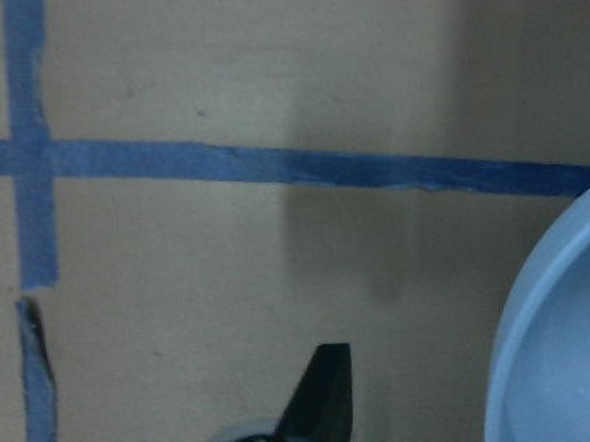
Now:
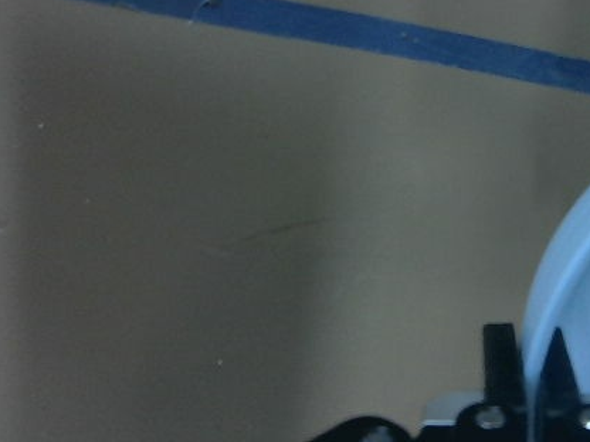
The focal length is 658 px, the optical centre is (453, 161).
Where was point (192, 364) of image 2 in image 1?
out of view
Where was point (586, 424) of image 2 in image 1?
on the gripper
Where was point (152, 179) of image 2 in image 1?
out of view
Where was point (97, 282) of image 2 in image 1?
out of view
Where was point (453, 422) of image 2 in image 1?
on the gripper
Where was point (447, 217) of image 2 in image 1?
out of view
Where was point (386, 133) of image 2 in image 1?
out of view
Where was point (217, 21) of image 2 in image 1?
out of view
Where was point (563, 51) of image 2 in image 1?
out of view
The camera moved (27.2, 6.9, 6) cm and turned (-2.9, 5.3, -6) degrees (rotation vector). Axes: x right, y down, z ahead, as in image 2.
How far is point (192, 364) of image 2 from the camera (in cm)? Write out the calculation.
Match in image 1: out of view, so can't triangulate
Depth by eye ≈ 21.5 cm
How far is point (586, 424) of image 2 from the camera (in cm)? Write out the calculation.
Match in image 1: it moves with the camera, so can't triangulate
Depth by eye ≈ 11.4 cm
